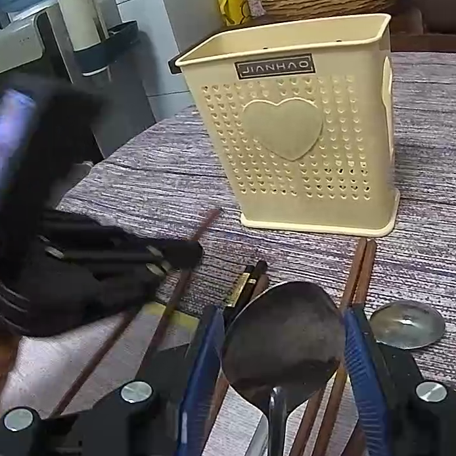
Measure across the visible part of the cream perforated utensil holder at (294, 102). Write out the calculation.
Physical span: about 16.5 cm
Edge pixels: (282, 23), (292, 229)
Span in pixels = sqrt((292 - 282)^2 + (229 - 23)^2) = 206 px
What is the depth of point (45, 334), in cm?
14.0
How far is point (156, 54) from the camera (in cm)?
100.1
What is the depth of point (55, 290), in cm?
13.9
